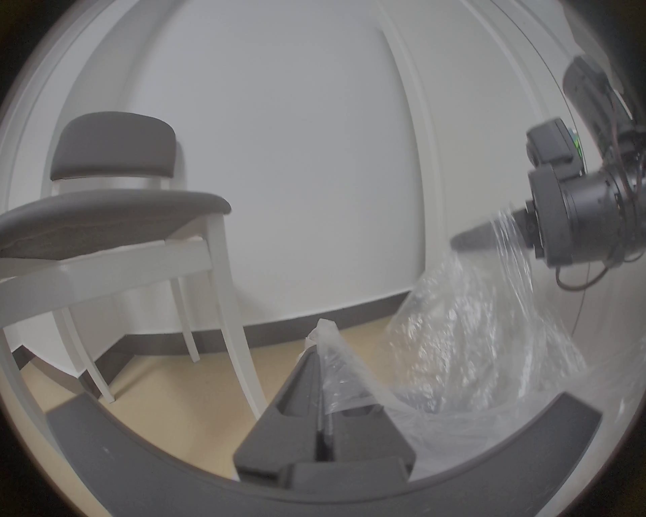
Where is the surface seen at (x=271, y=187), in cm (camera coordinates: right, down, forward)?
(-16.5, -22.5, 51.8)

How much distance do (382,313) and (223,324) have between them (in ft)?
2.079

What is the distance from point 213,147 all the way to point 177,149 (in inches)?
5.03

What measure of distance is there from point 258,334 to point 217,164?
575mm

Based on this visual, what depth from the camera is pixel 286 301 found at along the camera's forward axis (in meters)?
0.577

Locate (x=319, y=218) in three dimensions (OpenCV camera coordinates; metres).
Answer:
(-0.014, -0.134, 0.577)

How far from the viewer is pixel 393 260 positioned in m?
0.689

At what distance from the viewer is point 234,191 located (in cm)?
48.5

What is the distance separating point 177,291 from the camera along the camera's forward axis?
0.425m

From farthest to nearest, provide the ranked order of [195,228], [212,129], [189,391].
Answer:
[212,129] → [189,391] → [195,228]

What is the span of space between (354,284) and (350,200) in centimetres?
30.8

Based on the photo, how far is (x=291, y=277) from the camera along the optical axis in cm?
57.4

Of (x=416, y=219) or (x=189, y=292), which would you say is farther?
(x=416, y=219)

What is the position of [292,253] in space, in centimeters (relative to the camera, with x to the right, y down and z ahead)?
(-10.1, -1.9, 56.5)

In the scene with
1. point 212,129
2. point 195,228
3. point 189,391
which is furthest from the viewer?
point 212,129

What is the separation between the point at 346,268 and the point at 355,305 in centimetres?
15.1

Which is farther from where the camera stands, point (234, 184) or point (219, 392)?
point (234, 184)

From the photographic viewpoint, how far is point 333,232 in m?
0.597

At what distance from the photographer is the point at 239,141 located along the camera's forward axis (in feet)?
1.521

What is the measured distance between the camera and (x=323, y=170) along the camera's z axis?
22.02 inches

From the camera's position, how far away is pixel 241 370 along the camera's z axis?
228mm

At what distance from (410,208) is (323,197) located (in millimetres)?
390

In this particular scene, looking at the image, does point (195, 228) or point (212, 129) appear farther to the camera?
point (212, 129)
